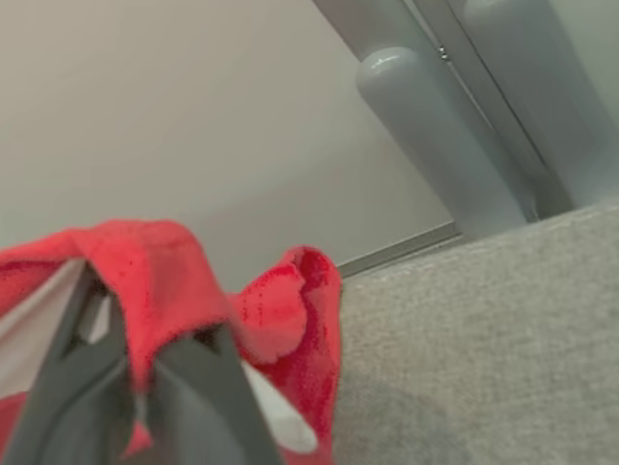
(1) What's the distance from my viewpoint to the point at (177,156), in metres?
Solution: 0.452 metres.
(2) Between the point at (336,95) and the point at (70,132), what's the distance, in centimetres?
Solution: 16.8 centimetres.
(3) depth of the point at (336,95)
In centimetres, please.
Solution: 42.7 centimetres.
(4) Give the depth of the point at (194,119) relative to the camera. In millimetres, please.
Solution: 432 millimetres.
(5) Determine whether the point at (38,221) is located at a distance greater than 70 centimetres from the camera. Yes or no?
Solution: No.
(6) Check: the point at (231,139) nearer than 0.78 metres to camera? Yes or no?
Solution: Yes.
